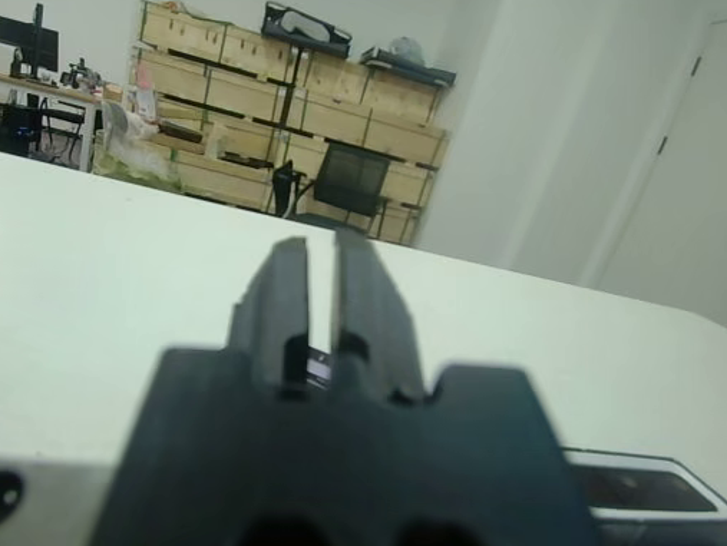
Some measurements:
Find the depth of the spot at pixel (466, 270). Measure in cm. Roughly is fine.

about 73 cm

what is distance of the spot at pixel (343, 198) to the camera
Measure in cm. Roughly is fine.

about 305 cm

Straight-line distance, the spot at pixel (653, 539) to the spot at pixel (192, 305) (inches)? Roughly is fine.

about 12 in

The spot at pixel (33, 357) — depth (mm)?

about 207 mm

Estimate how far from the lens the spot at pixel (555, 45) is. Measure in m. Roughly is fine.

about 2.95 m

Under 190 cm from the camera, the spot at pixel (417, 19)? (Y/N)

N

